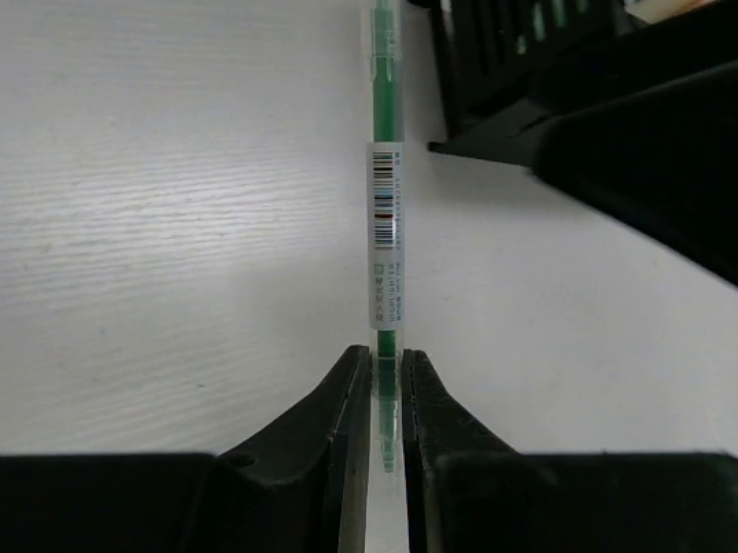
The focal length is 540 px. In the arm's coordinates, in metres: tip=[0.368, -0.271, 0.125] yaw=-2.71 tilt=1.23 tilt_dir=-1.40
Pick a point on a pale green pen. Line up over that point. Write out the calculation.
Pale green pen: at (384, 43)
Going straight down, the gripper lands at: (246, 390)
Gap right in the picture ≈ -0.023 m, after correcting for the viewing angle (in raw pixels, the point is right of the landing spot)
Gap up in the picture ≈ 0.070 m
Picture right, in the arm's axes = (cos(yaw), sin(yaw)) = (cos(-2.71), sin(-2.71)) = (-0.908, -0.418)
Picture up, in the arm's axes = (-sin(yaw), cos(yaw)) = (0.418, -0.908)
Move = gap right × picture right + gap up × picture up = -0.023 × (-0.908, -0.418) + 0.070 × (0.418, -0.908) = (0.050, -0.054) m
Goal = tip + move = (0.368, -0.271) + (0.050, -0.054) = (0.418, -0.325) m
Distance to move = √(0.050² + (-0.054)²) = 0.074 m
Lined up before moving (within 0.02 m)? 0.074 ≥ 0.02, so no
